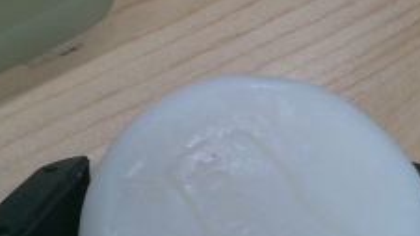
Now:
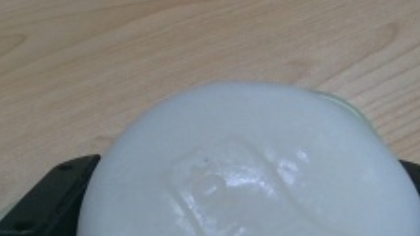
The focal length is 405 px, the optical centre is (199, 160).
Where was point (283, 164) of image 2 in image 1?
moved
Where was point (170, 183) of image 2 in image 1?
moved
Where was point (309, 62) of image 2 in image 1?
out of view
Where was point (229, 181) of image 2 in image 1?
moved
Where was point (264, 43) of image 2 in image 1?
out of view
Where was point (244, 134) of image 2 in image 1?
moved
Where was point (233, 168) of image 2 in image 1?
moved
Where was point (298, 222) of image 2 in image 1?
moved
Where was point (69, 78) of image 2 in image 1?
out of view
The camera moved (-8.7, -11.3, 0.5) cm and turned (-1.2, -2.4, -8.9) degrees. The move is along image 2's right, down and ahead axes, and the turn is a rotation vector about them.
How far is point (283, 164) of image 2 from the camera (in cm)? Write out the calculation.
Match in image 1: it moved, so can't triangulate
Depth ≈ 7.3 cm
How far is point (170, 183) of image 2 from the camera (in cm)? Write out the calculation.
Match in image 1: it moved, so can't triangulate
Depth ≈ 7.3 cm
